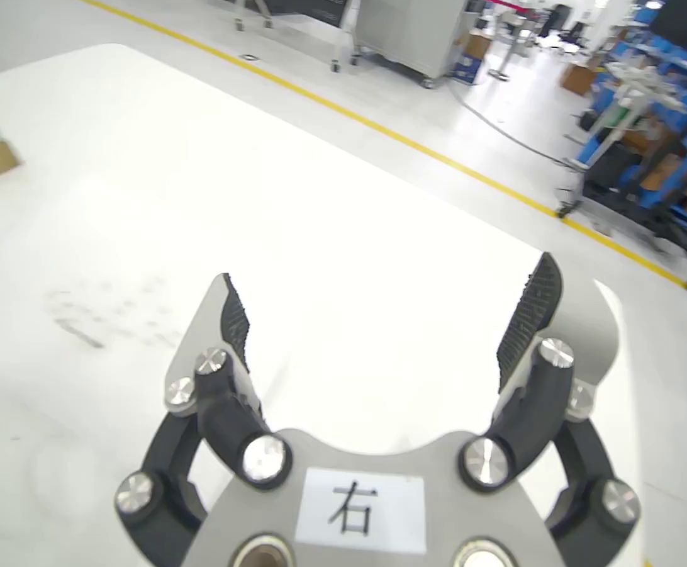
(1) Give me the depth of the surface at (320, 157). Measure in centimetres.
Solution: I'd say 45.7 cm.
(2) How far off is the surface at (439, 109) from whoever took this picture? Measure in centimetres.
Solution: Around 240.9 cm.
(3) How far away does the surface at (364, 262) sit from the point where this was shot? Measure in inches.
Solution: Estimated at 13.9 in.
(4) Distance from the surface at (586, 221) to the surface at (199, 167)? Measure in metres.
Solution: Somewhere around 2.227 m.
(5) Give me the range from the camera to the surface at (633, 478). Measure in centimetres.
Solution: 26.4 cm, roughly.
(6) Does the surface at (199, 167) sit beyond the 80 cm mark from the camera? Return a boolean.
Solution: false
